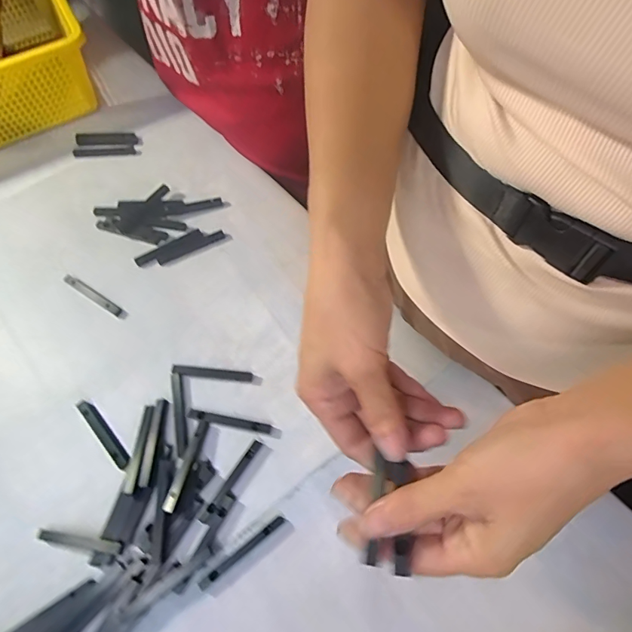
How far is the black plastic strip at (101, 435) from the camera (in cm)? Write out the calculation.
Opposite edges: (81, 401), (127, 466)
True span ≈ 7.0 cm
Span in the image = sqrt((127 - 81)^2 + (466 - 401)^2) = 80 px
Focal length ≈ 440 px
Depth = focal length * true span / span in the image = 440 * 7.0 / 80 = 38.5 cm
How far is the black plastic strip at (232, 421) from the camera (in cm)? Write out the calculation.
Opposite edges: (188, 413), (276, 431)
True span ≈ 7.9 cm
Span in the image = sqrt((276 - 188)^2 + (431 - 413)^2) = 90 px
Depth = focal length * true span / span in the image = 440 * 7.9 / 90 = 38.6 cm
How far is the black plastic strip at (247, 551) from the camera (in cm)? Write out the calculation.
Opposite edges: (199, 587), (283, 517)
True span ≈ 8.5 cm
Span in the image = sqrt((283 - 199)^2 + (587 - 517)^2) = 109 px
Depth = focal length * true span / span in the image = 440 * 8.5 / 109 = 34.3 cm
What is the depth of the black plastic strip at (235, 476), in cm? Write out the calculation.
Opposite edges: (260, 442), (201, 522)
True span ≈ 8.3 cm
Span in the image = sqrt((260 - 201)^2 + (522 - 442)^2) = 99 px
Depth = focal length * true span / span in the image = 440 * 8.3 / 99 = 36.9 cm
